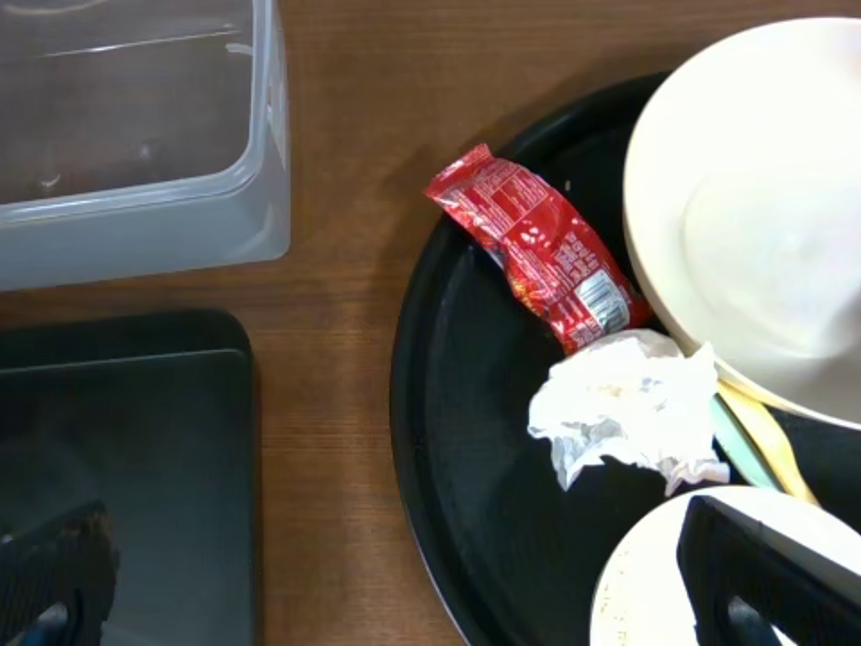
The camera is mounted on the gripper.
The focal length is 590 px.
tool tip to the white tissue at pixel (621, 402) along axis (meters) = 0.138
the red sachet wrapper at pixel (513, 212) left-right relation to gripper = right
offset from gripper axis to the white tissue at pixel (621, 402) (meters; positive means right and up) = [0.094, -0.068]
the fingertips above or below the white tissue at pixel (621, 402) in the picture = below
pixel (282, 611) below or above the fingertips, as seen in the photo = below
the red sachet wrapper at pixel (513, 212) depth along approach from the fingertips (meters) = 0.204
